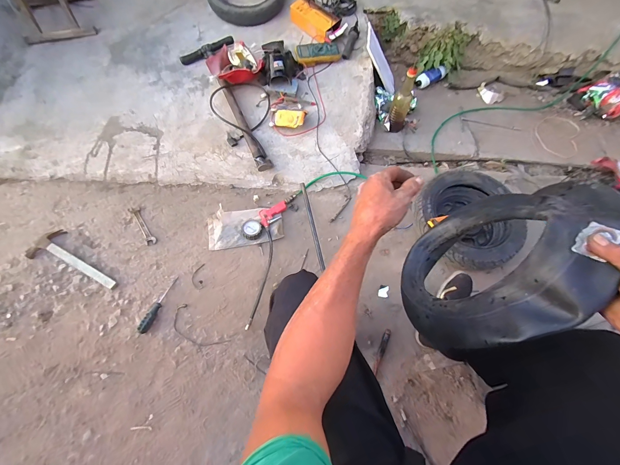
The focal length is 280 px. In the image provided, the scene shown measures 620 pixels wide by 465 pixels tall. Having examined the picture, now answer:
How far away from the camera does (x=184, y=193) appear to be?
1061 millimetres

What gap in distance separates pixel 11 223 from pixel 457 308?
1.415m

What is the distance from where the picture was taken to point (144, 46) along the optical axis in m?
1.278

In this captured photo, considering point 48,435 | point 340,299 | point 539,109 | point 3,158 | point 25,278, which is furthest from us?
point 539,109

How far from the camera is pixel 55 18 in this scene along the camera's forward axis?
4.308 ft

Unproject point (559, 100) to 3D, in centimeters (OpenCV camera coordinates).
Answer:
(127.0, -67.3, 141.0)

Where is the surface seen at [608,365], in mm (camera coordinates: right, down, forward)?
(448, 200, 415)

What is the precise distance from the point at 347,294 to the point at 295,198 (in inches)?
29.51

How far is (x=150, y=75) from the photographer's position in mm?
1222

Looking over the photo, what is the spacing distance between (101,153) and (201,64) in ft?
1.859

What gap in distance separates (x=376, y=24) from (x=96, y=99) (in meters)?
1.340

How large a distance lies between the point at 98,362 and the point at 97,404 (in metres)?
0.108

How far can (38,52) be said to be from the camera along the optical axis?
1.272 m

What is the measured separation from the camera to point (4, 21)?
1337 mm

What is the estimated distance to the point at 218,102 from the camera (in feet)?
3.834

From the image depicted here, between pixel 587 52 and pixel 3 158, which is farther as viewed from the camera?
pixel 587 52

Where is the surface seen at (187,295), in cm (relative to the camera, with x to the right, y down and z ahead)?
(-39.6, 20.4, 89.7)

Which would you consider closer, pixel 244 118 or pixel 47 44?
pixel 244 118

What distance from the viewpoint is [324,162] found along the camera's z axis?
1.108 metres

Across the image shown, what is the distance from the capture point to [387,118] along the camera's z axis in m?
1.230

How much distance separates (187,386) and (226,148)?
842 mm

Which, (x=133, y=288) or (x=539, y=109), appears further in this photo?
(x=539, y=109)

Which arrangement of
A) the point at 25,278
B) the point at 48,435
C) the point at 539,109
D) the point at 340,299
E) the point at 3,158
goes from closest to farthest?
the point at 340,299
the point at 48,435
the point at 25,278
the point at 3,158
the point at 539,109
